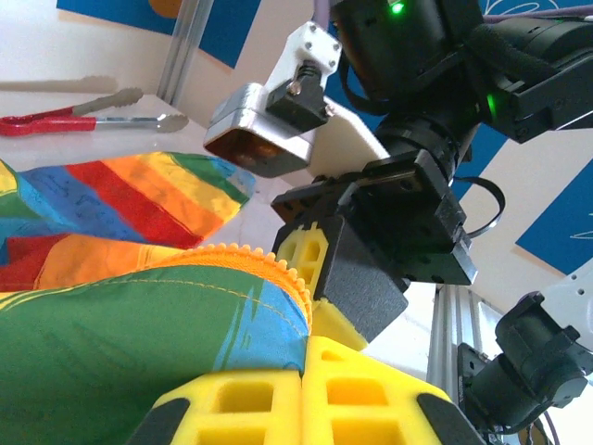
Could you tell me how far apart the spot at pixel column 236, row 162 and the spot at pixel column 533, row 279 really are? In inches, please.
27.1 in
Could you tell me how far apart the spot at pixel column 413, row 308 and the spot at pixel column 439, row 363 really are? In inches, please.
3.9 in
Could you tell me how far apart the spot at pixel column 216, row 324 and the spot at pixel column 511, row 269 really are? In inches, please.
29.1 in
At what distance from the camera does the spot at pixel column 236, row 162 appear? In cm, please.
18.2 cm
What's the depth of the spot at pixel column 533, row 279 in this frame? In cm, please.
66.8 cm
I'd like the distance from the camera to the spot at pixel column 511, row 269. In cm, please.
67.7 cm
